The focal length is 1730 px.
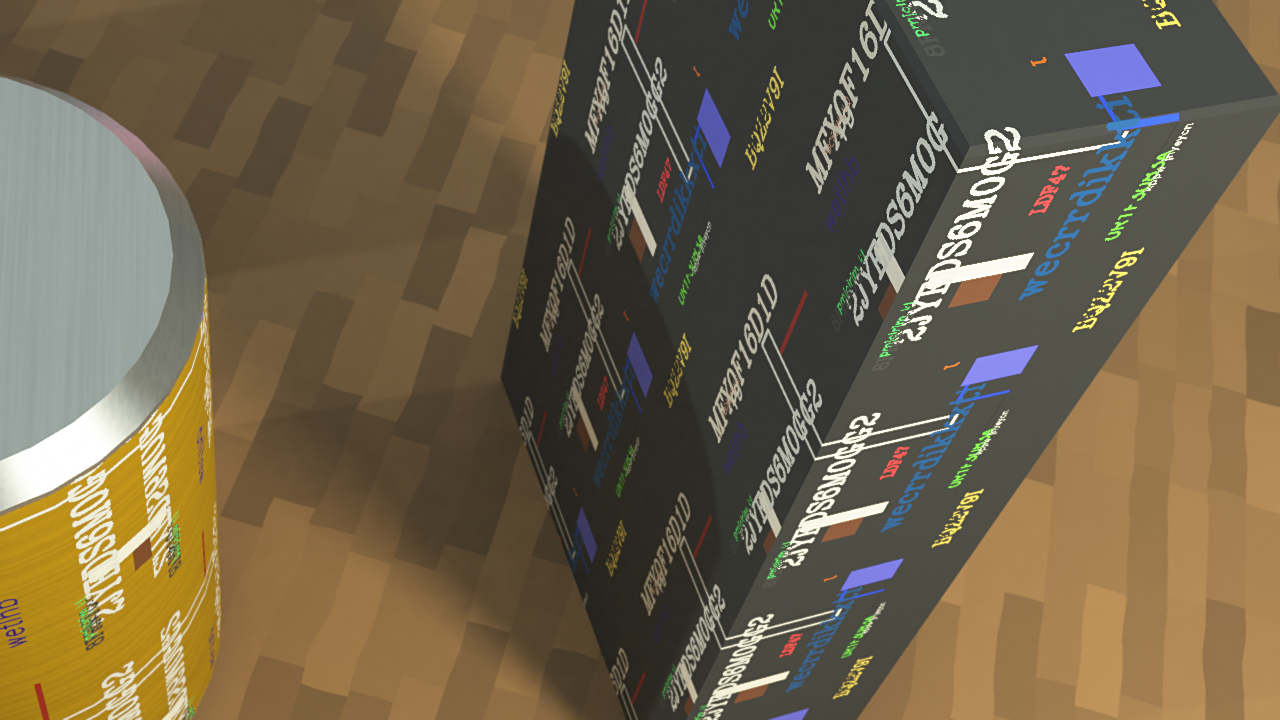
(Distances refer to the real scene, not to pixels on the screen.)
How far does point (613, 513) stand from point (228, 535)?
0.252 ft

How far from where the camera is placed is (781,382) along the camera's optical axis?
223 millimetres

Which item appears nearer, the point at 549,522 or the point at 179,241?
the point at 179,241

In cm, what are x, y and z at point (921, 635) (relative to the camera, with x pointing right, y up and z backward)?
(5.5, -5.4, -33.9)

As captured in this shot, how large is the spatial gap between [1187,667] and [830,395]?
0.558 feet

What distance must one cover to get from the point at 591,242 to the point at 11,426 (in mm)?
106

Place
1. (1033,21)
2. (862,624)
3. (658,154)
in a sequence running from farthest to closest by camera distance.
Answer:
(862,624), (658,154), (1033,21)

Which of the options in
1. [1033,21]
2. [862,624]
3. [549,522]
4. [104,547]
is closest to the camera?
[1033,21]

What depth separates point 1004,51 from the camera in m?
0.180

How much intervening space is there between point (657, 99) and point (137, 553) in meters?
0.096

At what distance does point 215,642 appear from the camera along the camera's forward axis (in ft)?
0.983

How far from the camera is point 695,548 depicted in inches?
10.43

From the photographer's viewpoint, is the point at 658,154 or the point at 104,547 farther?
the point at 658,154

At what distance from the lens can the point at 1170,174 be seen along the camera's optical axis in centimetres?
18.9

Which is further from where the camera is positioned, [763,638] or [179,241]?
[763,638]

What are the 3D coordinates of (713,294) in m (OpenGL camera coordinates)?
(0.010, 0.009, -0.239)

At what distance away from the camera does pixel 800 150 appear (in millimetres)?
205

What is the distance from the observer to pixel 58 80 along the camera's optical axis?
38.0cm

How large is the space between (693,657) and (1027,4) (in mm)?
129

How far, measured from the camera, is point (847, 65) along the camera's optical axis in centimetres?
19.0

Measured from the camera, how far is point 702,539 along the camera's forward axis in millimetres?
261

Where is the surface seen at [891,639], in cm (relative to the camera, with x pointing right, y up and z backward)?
(4.2, -4.6, -28.7)

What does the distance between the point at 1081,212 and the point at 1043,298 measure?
17mm
